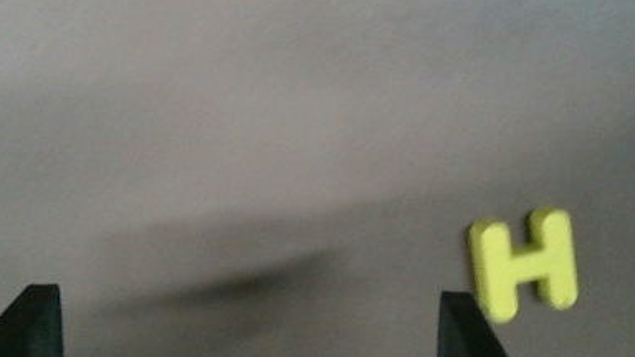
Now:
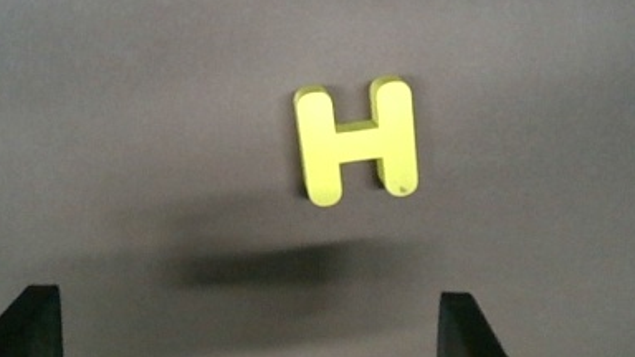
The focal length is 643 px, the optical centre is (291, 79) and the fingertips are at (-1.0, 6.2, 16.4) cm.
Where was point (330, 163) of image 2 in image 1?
[507, 284]
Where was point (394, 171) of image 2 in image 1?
[558, 286]
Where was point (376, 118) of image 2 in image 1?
[541, 244]
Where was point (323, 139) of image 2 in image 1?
[501, 265]
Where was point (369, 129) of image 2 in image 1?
[536, 254]
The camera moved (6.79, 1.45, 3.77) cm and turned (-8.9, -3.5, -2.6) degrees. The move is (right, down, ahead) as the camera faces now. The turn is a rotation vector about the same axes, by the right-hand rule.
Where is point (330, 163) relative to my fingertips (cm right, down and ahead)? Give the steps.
In image 1: (507, 284)
Lens distortion: small
With the camera's turn undone = (507, 284) rotated by (8.9, 3.5, 2.6) degrees = (535, 192)
Disparity in x = 535 - 330 = 205 px
Pixels from centre = 535 - 291 = 244 px
Depth = (focal length · move right - pixels from centre · move ahead) / disparity = (643 · 6.79 - 244 · 3.77) / 205 = (4365.97 - 919.88) / 205 = 3446.09 / 205 = 16.8 cm
Right of the camera = (x - centre x) · depth / focal length = (330 - 291) · 16.8 / 643 = 1.0 cm
Down from the camera = (y - centre y) · depth / focal length = (163 - 79) · 16.8 / 643 = 2.2 cm
From the fingertips = (right, down, depth) - fingertips = (1.0, 2.2, 16.8) - (-1.0, 6.2, 16.4) = (2.0, -4.0, 0.4) cm
Is that point where the fingertips would close? no
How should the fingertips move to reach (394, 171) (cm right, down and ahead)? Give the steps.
In image 1: (558, 286)
Lens distortion: small
With the camera's turn undone = (558, 286) rotated by (8.9, 3.5, 2.6) degrees = (587, 197)
Disparity in x = 587 - 394 = 193 px
Pixels from centre = 587 - 291 = 296 px
Depth = (focal length · move right - pixels from centre · move ahead) / disparity = (643 · 6.79 - 296 · 3.77) / 193 = (4365.97 - 1115.92) / 193 = 3250.05 / 193 = 16.8 cm
Right of the camera = (x - centre x) · depth / focal length = (394 - 291) · 16.8 / 643 = 2.7 cm
Down from the camera = (y - centre y) · depth / focal length = (171 - 79) · 16.8 / 643 = 2.4 cm
From the fingertips = (right, down, depth) - fingertips = (2.7, 2.4, 16.8) - (-1.0, 6.2, 16.4) = (3.7, -3.8, 0.4) cm
Is that point where the fingertips would close? no
